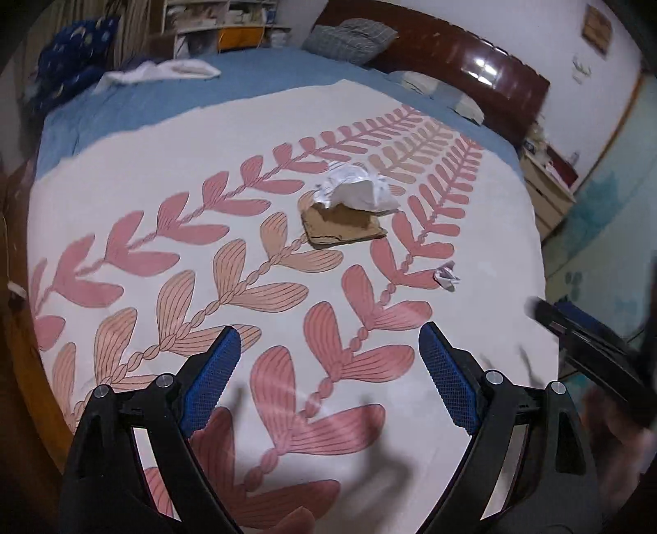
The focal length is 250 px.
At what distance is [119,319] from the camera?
155mm

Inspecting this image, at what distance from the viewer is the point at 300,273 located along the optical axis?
26.0 cm

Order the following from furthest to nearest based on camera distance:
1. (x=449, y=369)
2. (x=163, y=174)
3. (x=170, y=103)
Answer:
(x=170, y=103)
(x=163, y=174)
(x=449, y=369)

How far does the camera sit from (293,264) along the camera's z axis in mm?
265

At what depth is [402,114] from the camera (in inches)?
28.50

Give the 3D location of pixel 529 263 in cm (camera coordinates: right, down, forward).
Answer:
(39.4, -0.1, 38.2)

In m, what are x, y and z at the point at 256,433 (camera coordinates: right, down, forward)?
(-0.048, 0.112, 0.136)

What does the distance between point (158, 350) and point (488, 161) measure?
919 mm

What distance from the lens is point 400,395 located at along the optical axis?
180 mm

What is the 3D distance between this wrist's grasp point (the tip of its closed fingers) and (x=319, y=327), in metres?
0.09

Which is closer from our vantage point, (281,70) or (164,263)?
(164,263)

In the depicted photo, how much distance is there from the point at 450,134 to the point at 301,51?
4.306ft

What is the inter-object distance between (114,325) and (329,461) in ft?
0.64

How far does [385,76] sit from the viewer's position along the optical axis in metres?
1.22

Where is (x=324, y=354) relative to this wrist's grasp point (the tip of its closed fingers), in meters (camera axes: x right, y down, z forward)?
(-0.003, 0.039, 0.069)

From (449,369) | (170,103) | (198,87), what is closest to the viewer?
(449,369)

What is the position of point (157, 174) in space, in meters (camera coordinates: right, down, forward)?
(-0.253, -0.133, 0.295)

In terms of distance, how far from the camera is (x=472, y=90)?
46.17 inches

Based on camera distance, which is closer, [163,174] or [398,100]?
[163,174]

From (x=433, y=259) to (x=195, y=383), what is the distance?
1.052 ft

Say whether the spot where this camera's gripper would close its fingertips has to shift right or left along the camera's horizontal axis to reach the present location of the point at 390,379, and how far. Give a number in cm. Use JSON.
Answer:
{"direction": "right", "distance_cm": 5.2}

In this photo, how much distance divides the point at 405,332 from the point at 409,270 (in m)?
0.09

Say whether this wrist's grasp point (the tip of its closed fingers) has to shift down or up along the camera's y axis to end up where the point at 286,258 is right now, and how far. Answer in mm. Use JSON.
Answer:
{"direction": "up", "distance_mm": 41}

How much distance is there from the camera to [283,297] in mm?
234

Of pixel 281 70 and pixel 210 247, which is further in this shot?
pixel 281 70

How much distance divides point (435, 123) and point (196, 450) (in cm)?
97.4

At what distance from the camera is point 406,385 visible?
0.615 ft
